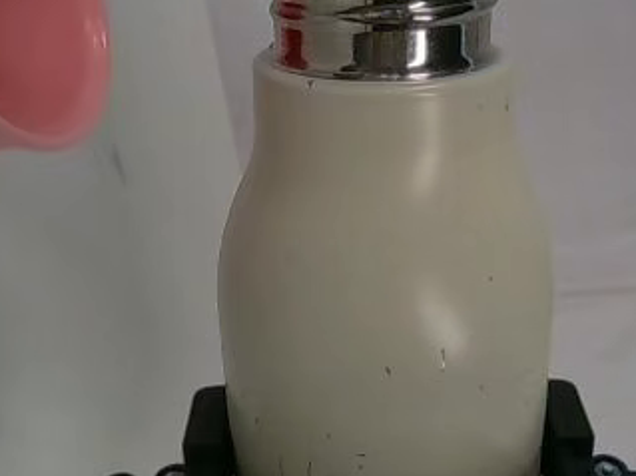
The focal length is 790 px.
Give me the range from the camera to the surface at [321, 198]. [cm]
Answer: Approximately 13.5 centimetres.
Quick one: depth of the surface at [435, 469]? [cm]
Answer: Approximately 14.7 centimetres.
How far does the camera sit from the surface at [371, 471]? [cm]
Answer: Approximately 14.7 centimetres.
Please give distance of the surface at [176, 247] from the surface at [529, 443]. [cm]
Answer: Approximately 26.5 centimetres.
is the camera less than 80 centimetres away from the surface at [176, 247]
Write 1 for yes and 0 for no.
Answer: 1
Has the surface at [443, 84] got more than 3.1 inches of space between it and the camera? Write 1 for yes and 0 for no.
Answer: 1
